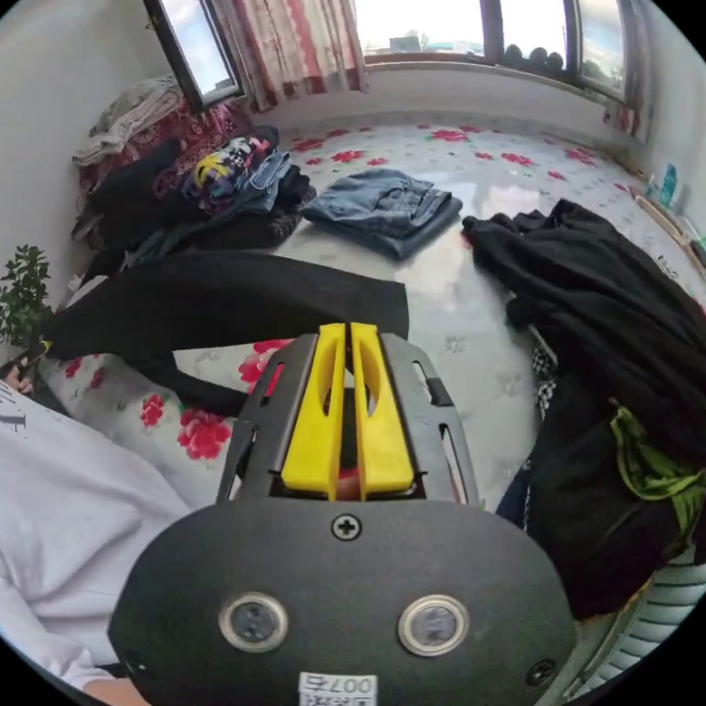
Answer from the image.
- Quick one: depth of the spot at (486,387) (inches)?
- Approximately 14.9 in.
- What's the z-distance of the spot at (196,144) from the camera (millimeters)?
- 955 mm.
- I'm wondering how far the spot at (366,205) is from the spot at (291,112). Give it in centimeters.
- They're about 132.6 cm apart.
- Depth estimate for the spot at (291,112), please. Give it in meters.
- About 1.127 m from the camera.
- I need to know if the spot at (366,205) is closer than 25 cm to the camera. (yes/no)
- No.
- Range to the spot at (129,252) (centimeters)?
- 66.1 cm, roughly.
